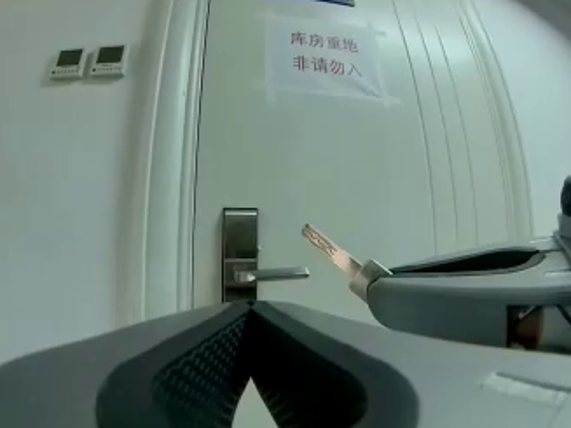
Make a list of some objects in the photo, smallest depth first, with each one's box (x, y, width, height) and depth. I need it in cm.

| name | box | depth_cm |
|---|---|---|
| white wall thermostat | [49, 49, 37, 33] | 53.1 |
| white wall thermostat | [89, 45, 40, 32] | 54.1 |
| white paper sign | [265, 17, 119, 84] | 60.1 |

